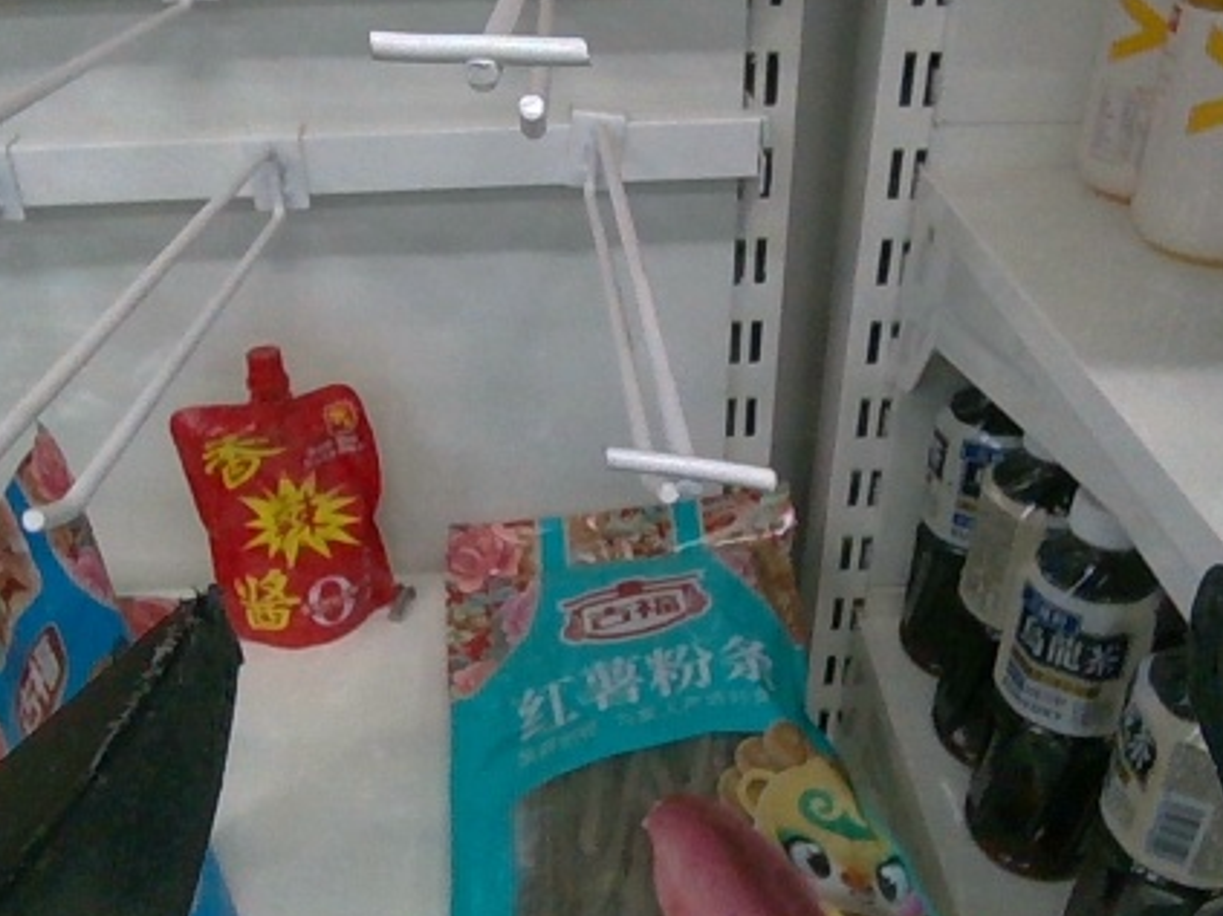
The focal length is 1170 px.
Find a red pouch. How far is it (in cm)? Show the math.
Position in the image: (281, 469)
Endpoints: (204, 522), (378, 467)
Size in pixels = √((378 − 204)² + (522 − 467)²) = 182 px
Real size ≈ 9.3 cm
Distance = focal length × real size ÷ size in pixels = 1170 × 9.3 ÷ 182 = 59.8 cm
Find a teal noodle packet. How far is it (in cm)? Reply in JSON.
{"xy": [675, 876], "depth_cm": 45.1}
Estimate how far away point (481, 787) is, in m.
0.526
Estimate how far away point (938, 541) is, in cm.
64.5
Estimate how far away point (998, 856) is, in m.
0.569
